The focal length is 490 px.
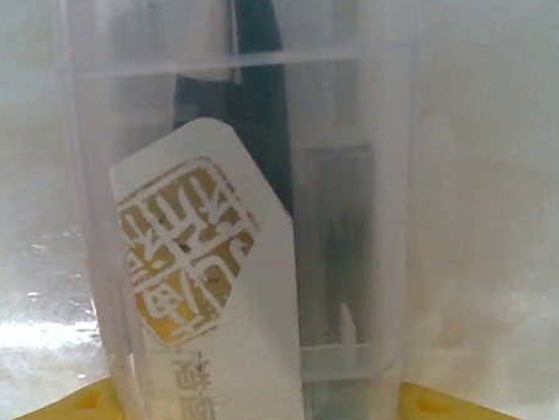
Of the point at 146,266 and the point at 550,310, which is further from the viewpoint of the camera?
the point at 550,310

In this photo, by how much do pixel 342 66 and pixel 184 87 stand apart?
22mm

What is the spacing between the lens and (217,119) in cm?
6.2

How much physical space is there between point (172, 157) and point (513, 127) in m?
0.052

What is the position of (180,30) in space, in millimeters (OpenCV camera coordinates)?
(-13, -23, 63)

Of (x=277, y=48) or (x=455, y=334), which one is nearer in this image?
(x=277, y=48)

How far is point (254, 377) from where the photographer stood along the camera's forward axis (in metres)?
0.072

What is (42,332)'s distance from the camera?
0.090 m

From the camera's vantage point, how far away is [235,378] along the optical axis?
0.234 feet

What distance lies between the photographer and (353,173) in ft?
0.228

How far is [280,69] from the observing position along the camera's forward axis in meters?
0.063

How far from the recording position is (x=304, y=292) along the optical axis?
70mm

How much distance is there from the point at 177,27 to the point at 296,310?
4.2 cm

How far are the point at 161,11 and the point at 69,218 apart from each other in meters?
0.038

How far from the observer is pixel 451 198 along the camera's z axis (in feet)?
0.263

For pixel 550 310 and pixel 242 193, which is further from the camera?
pixel 550 310

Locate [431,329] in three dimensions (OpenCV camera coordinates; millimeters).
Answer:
(28, 22, 89)
